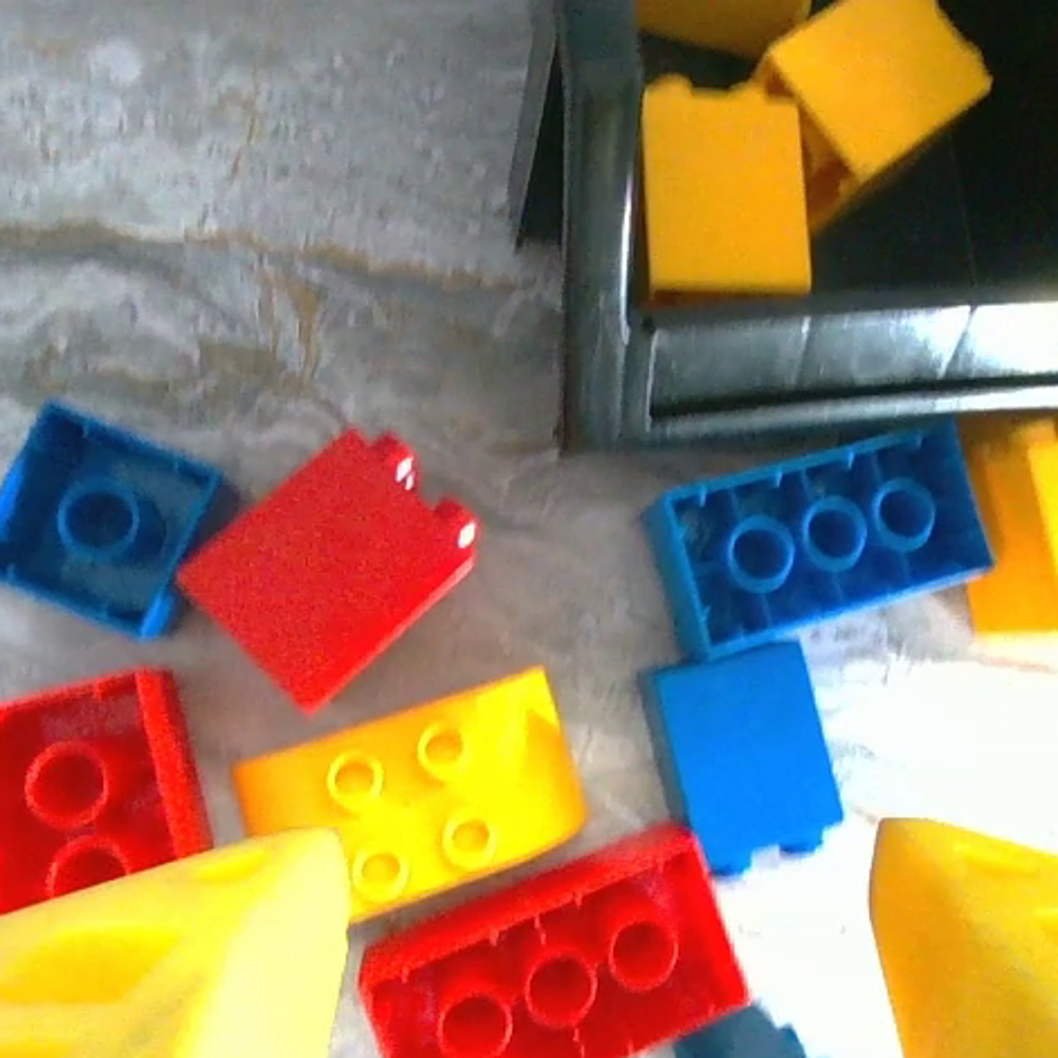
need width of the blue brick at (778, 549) ~1.2 inches
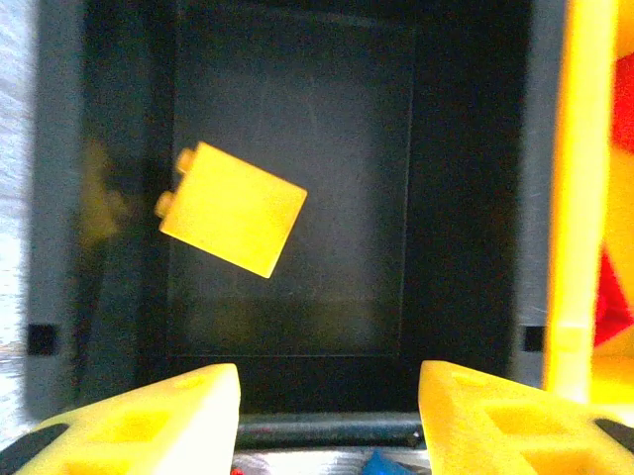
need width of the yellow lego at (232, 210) ~1.5 inches
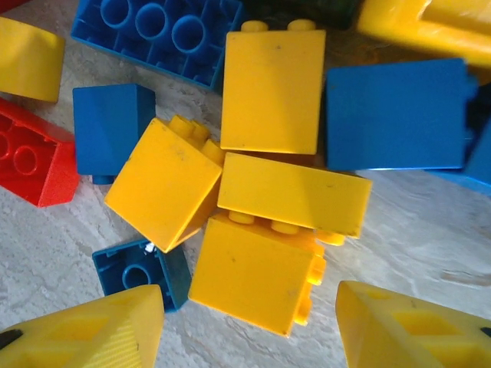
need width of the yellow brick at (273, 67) ~1.2 inches
